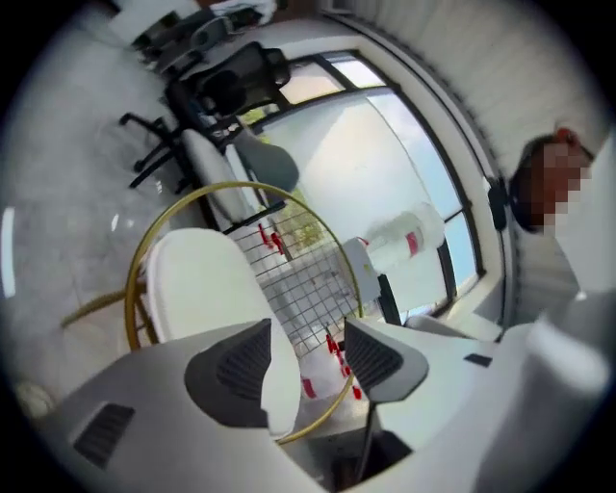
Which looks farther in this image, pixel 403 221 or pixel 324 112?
pixel 324 112

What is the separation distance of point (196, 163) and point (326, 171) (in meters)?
1.109

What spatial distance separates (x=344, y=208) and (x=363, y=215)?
187 mm

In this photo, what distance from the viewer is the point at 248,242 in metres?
0.627

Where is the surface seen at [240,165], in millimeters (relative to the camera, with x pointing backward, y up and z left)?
(-1104, 715, 584)

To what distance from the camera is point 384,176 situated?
3.987 feet

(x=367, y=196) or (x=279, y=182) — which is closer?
(x=279, y=182)

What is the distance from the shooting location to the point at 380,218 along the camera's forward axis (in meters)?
1.241

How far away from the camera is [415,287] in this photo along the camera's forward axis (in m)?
1.248

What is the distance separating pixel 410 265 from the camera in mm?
1235

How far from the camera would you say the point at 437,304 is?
1204 mm

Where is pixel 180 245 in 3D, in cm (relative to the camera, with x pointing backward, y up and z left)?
(-19.4, 0.3, 20.8)

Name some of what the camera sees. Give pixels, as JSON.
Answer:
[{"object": "cushion", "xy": [197, 279]}]

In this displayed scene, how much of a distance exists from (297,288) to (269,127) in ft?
5.321

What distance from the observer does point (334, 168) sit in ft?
4.097

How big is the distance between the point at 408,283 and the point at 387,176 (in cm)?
107.4

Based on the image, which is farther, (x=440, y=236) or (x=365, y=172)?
(x=365, y=172)

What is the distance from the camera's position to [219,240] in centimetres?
29.5
